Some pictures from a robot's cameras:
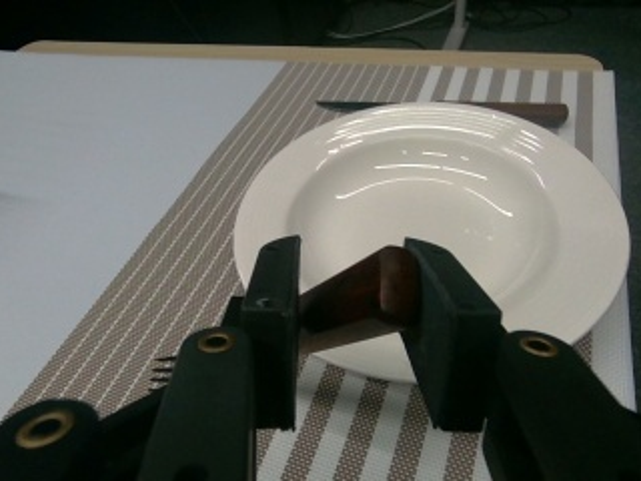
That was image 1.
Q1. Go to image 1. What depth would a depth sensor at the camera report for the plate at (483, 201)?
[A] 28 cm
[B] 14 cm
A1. [A] 28 cm

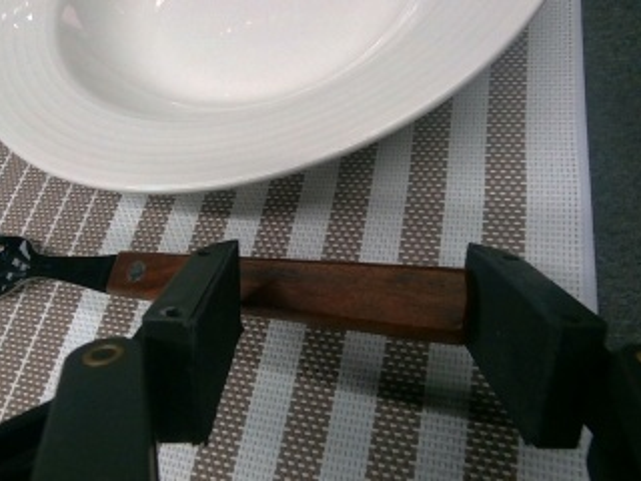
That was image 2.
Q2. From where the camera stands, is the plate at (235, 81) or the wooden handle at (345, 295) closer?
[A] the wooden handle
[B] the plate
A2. [A] the wooden handle

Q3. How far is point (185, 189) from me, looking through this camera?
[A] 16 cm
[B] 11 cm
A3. [B] 11 cm

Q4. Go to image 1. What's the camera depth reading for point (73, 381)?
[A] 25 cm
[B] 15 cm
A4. [A] 25 cm

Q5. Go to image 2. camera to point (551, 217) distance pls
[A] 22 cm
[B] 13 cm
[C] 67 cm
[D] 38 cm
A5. [B] 13 cm

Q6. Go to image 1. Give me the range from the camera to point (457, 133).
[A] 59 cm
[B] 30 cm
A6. [B] 30 cm

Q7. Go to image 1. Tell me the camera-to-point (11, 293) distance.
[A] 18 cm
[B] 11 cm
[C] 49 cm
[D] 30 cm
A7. [D] 30 cm

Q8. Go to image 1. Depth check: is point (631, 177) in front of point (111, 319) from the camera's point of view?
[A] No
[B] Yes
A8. [A] No

